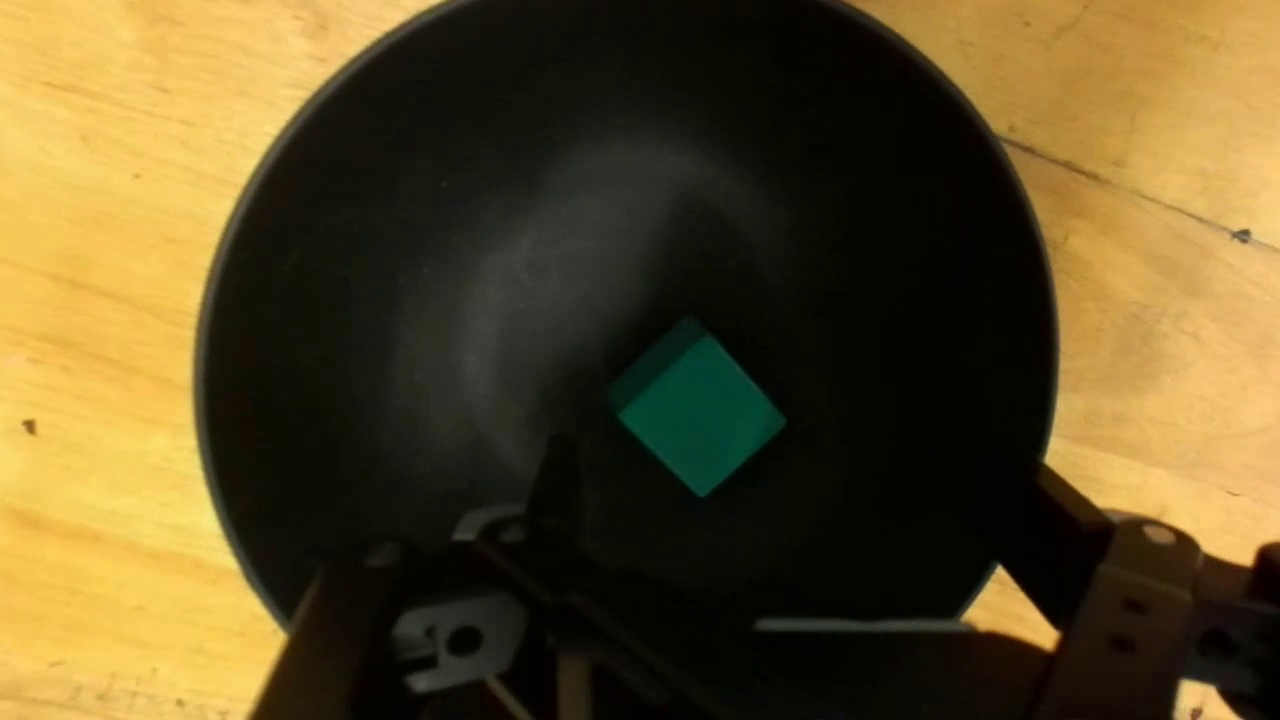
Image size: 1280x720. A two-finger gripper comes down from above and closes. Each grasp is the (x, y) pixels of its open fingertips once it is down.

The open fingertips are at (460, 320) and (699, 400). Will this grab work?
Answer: No

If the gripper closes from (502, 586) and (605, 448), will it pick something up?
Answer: No

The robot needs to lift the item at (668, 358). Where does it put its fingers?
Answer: [[621, 461], [765, 330]]

